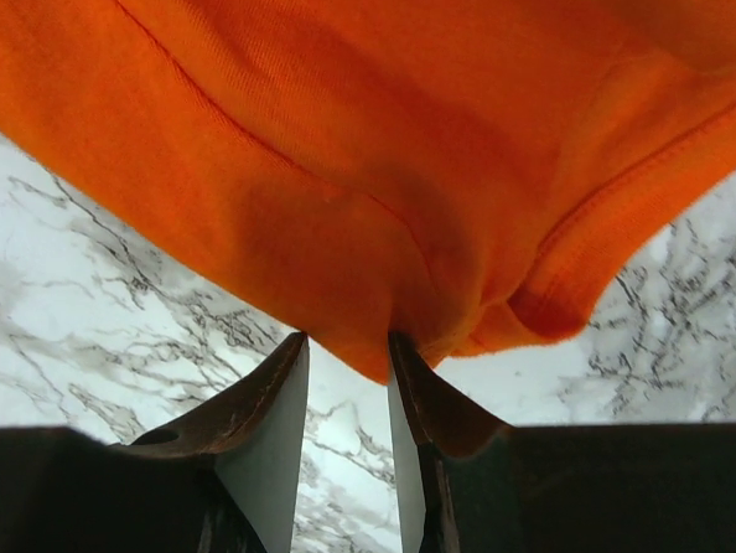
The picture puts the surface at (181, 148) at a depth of 0.12 metres.
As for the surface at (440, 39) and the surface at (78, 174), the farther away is the surface at (78, 174).
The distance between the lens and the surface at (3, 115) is 0.11 metres.
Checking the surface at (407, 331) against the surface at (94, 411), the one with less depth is the surface at (407, 331).
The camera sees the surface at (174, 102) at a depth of 0.11 metres.
